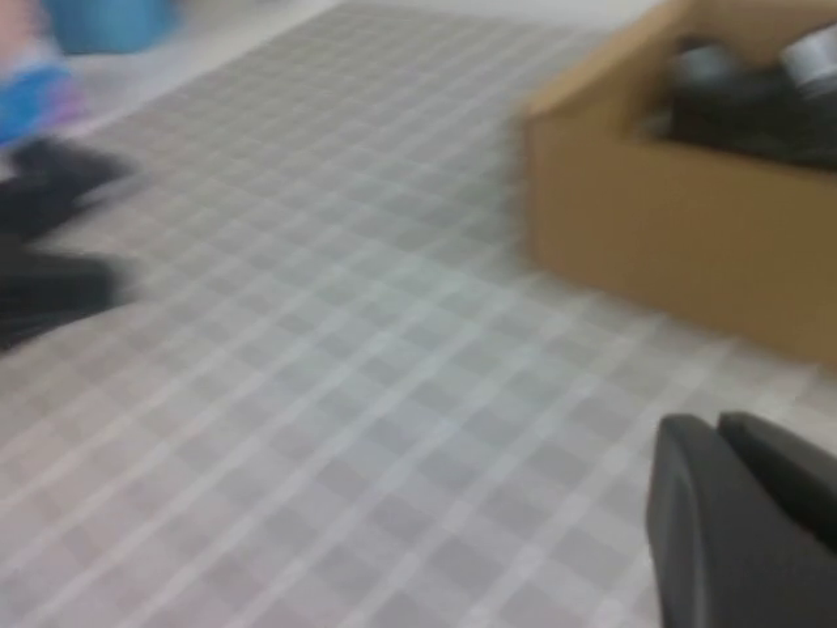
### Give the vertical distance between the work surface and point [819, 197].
Its height is 4.6 inches.

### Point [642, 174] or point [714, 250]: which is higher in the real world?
It's point [642, 174].

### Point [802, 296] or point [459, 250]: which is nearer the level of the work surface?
It's point [459, 250].

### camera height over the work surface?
The camera is at 13.7 inches.

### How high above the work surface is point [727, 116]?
Its height is 2.9 inches.

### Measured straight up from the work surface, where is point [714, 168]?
Its height is 4.7 inches.

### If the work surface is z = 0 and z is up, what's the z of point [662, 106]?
Its height is 2.6 inches.

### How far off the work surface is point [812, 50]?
It's 4.7 inches up.

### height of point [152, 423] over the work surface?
Its height is 0.0 inches.

